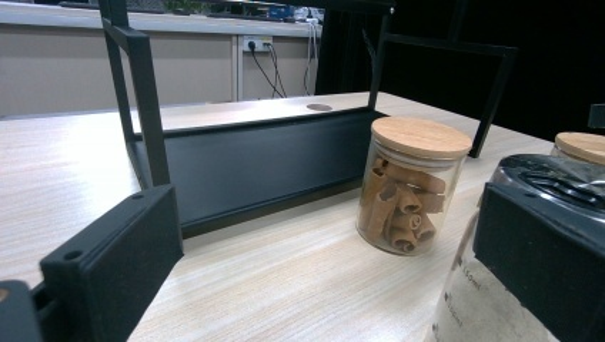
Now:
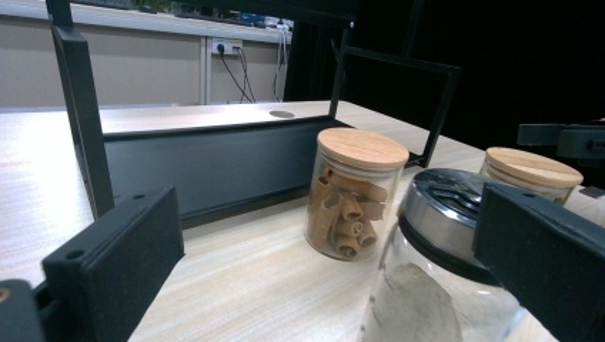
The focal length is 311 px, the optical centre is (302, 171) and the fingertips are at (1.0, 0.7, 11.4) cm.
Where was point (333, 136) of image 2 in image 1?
[387, 125]
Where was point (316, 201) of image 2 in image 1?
[370, 194]
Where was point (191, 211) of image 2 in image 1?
[240, 206]
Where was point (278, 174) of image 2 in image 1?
[325, 167]
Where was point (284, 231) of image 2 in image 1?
[335, 225]
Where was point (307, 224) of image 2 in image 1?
[359, 218]
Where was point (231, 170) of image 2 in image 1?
[275, 164]
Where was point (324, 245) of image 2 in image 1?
[379, 239]
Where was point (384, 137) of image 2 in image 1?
[441, 125]
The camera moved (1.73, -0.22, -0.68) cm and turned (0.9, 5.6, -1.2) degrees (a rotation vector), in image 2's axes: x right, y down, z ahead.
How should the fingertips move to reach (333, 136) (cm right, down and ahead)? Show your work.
In image 1: (387, 125)
Lens distortion: small
Corrected for the turn = (387, 125) rotated by (-0.9, -5.6, 1.2) degrees = (356, 132)
Disparity in x = 356 - 333 = 23 px
Pixels from centre = 356 - 302 = 54 px
Depth = (focal length * move right - pixels from centre * move ahead) / disparity = (311 * 1.73 - 54 * (-0.68)) / 23 = (538.03 - (-36.72)) / 23 = 574.75 / 23 = 25.0 cm
Right of the camera = (x - centre x) * depth / focal length = (333 - 302) * 25.0 / 311 = 2.5 cm
Down from the camera = (y - centre y) * depth / focal length = (136 - 171) * 25.0 / 311 = -2.8 cm
Offset = (right, down, depth) - fingertips = (2.5, -2.8, 25.0) - (1.0, 0.7, 11.4) = (1.5, -3.5, 13.6) cm
Is that point where the fingertips would close? no
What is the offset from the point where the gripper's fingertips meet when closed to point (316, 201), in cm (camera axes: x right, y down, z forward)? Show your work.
In image 1: (370, 194)
Lens distortion: small
Corrected for the turn = (370, 194) rotated by (-0.9, -5.6, 1.2) degrees = (338, 200)
Disparity in x = 338 - 316 = 22 px
Pixels from centre = 338 - 302 = 36 px
Depth = (focal length * move right - pixels from centre * move ahead) / disparity = (311 * 1.73 - 36 * (-0.68)) / 22 = (538.03 - (-24.48)) / 22 = 562.51 / 22 = 25.6 cm
Right of the camera = (x - centre x) * depth / focal length = (316 - 302) * 25.6 / 311 = 1.2 cm
Down from the camera = (y - centre y) * depth / focal length = (201 - 171) * 25.6 / 311 = 2.5 cm
Offset = (right, down, depth) - fingertips = (1.2, 2.5, 25.6) - (1.0, 0.7, 11.4) = (0.2, 1.8, 14.2) cm
Is that point where the fingertips would close? no
